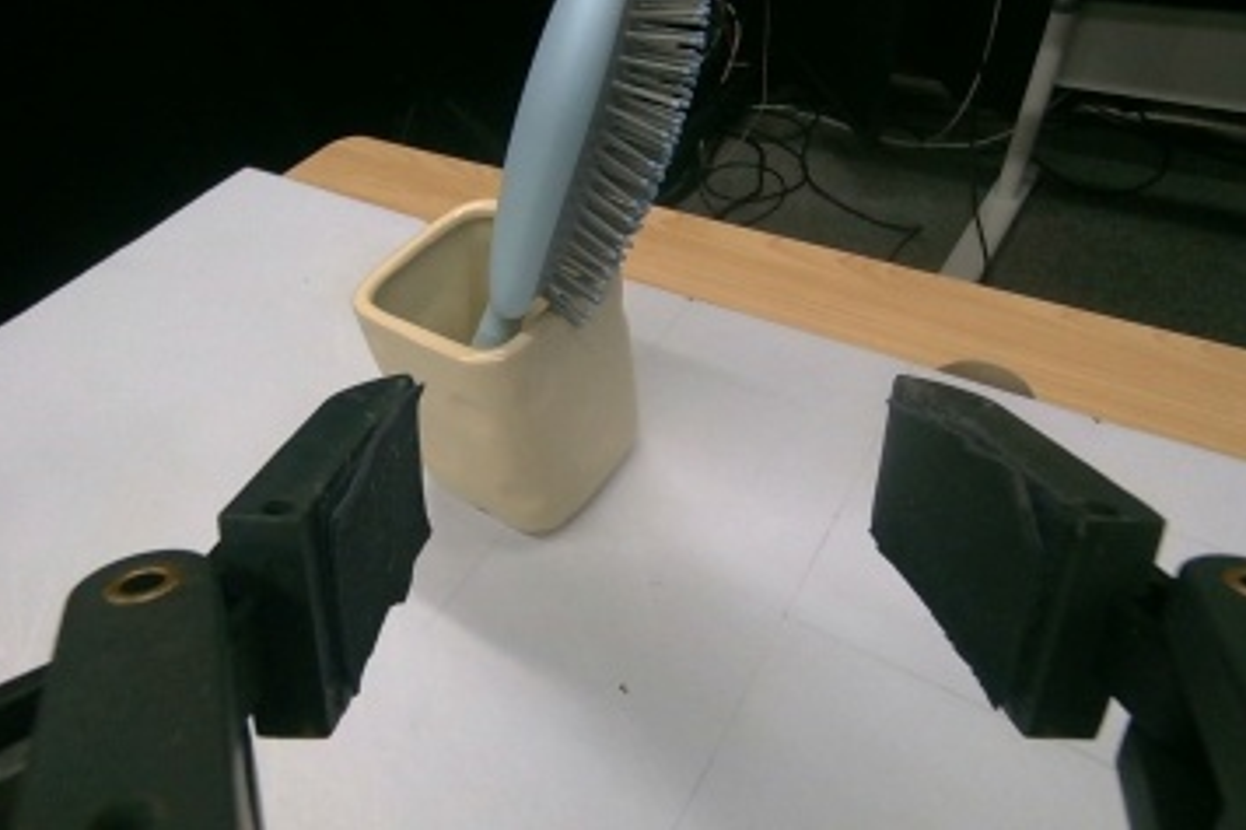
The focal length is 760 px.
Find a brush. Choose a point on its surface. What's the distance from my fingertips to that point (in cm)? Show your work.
Where the fingertips would meet: pixel (650, 454), depth ~ 11.2 cm
Brush: pixel (621, 54), depth ~ 19.1 cm
Forward = object depth - fingertip depth = 19.1 - 11.2 = 7.9 cm
Right of the fingertips ~ -0.1 cm
Down from the fingertips ~ -9.6 cm
Distance = sqrt(forward**2 + right**2 + down**2) = sqrt(7.9**2 + (-0.1)**2 + (-9.6)**2) = 12.4 cm
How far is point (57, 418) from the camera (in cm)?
42.2
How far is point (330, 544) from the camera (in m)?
0.073
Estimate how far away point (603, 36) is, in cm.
18.7
